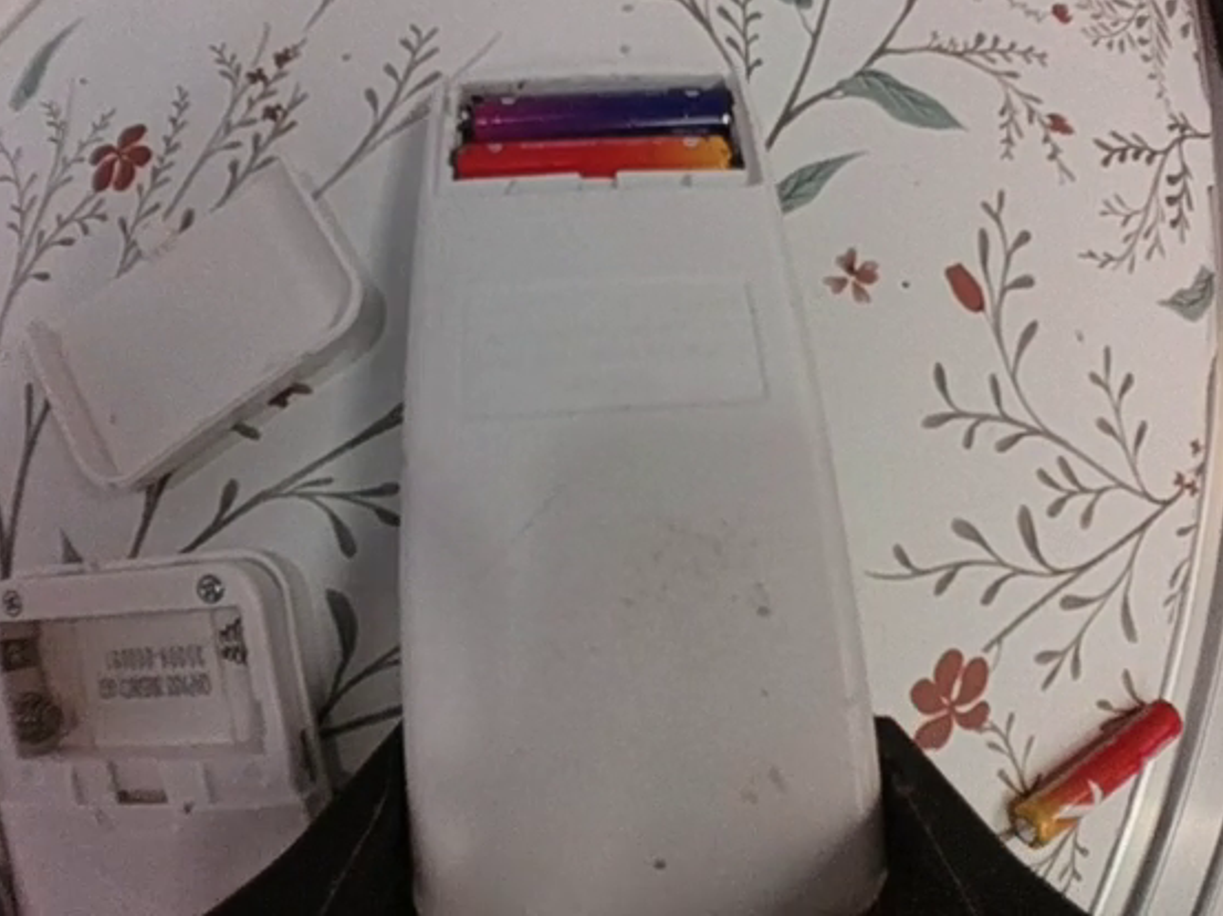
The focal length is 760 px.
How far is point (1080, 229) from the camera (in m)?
0.153
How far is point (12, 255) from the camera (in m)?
0.107
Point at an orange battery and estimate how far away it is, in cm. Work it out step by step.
Pixel: (591, 158)
Edges: (454, 164), (730, 153)
Apparent size = sqrt((730 - 454)^2 + (164 - 153)^2) = 276 px
Actual size: about 4.5 cm
Depth = focal length * actual size / apparent size = 760 * 4.5 / 276 = 12.4 cm
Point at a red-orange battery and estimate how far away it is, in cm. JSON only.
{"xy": [1117, 760], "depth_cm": 11.5}
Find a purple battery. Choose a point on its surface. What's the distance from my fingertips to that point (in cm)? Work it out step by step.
Where the fingertips would meet: pixel (648, 756), depth: about 9.4 cm
Purple battery: pixel (684, 109), depth: about 12.4 cm
Ahead = object depth - fingertip depth = 12.4 - 9.4 = 3.0 cm
Right of the fingertips: about 0.6 cm
Down from the fingertips: about -9.7 cm
Distance = sqrt(ahead^2 + right^2 + down^2) = sqrt(3.0^2 + 0.6^2 + (-9.7)^2) = 10.2 cm
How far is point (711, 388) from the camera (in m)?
0.096
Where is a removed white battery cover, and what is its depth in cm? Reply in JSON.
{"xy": [251, 297], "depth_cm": 11.3}
